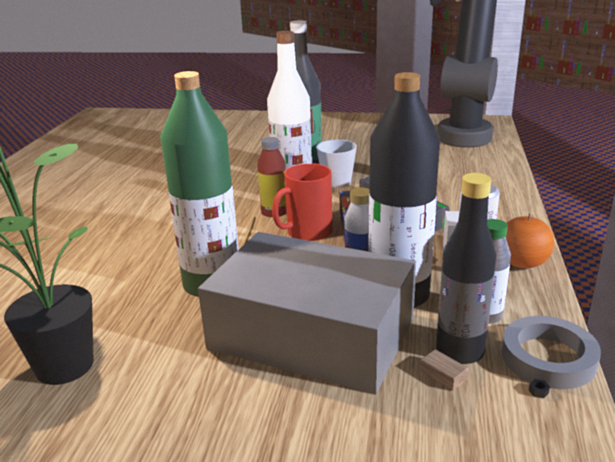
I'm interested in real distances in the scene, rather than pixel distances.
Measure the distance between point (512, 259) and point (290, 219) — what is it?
1.164 feet

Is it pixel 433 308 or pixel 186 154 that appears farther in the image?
pixel 433 308

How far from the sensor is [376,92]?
2864mm

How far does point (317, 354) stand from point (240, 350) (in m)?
0.108

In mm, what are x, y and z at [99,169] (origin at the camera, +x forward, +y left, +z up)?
(1368, 448, 132)

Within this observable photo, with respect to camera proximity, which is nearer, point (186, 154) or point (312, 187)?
point (186, 154)

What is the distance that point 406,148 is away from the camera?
0.766 meters

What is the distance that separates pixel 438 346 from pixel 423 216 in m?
0.165

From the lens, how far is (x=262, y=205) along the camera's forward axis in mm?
1137

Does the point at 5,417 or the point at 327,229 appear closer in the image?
the point at 5,417

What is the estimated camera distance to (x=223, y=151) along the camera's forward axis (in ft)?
2.751

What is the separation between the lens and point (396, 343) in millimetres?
781

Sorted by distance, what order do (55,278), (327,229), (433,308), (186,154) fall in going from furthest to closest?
(327,229) → (55,278) → (433,308) → (186,154)

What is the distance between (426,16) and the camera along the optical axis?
2678mm

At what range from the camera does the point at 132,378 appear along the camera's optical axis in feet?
2.517

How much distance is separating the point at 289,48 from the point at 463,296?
1.866 ft

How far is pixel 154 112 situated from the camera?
172.0 cm

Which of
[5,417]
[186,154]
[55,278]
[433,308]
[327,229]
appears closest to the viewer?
[5,417]

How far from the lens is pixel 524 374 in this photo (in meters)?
0.739

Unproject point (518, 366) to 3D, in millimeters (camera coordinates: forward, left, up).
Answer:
(743, -247, -159)

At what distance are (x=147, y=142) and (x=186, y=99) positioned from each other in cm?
74.4

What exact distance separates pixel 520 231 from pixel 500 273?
0.473 ft

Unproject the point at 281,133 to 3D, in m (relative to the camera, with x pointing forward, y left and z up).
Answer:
(1.135, 0.046, 0.174)
